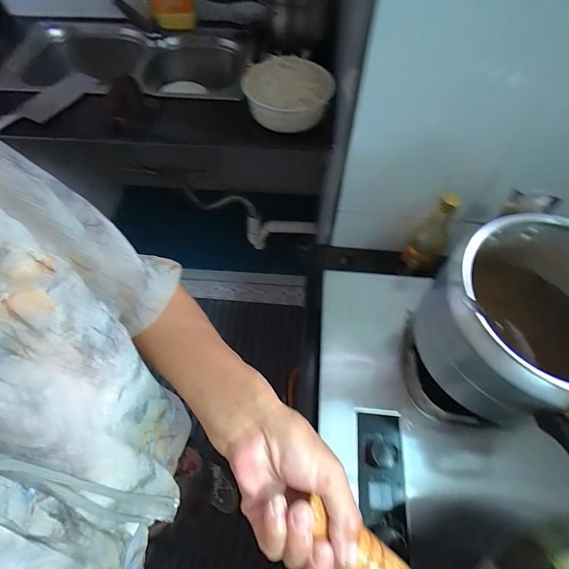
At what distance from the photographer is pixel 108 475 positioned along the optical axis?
0.25 m

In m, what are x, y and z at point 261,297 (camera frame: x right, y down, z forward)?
(-0.105, 0.061, 1.524)

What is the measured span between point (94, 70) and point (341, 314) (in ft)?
3.81

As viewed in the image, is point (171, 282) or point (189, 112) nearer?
point (171, 282)

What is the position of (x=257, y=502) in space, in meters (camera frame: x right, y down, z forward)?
(-0.020, 0.160, 0.245)

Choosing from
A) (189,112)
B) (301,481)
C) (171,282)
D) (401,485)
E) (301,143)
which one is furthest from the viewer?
(189,112)

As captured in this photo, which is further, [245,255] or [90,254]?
[245,255]

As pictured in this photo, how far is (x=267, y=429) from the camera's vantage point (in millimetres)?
246

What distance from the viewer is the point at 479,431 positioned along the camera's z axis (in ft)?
1.78

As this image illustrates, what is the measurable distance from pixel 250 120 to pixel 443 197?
575mm

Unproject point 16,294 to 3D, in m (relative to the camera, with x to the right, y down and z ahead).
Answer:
(-0.147, 0.005, 0.183)

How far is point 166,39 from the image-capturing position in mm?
1094

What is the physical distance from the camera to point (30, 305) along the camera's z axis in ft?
0.62

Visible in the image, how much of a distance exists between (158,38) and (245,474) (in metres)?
1.35

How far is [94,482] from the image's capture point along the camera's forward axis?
9.46 inches

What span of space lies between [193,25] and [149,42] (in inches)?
6.30

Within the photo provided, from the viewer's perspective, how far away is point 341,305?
0.74m

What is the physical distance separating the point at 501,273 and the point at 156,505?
613mm

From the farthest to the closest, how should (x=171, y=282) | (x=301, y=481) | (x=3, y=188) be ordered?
(x=171, y=282) > (x=301, y=481) > (x=3, y=188)

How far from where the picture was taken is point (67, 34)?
115.9 cm

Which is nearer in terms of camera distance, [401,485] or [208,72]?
[401,485]

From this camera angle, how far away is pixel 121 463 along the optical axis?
25.8 cm

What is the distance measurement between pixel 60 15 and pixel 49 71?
0.21 m
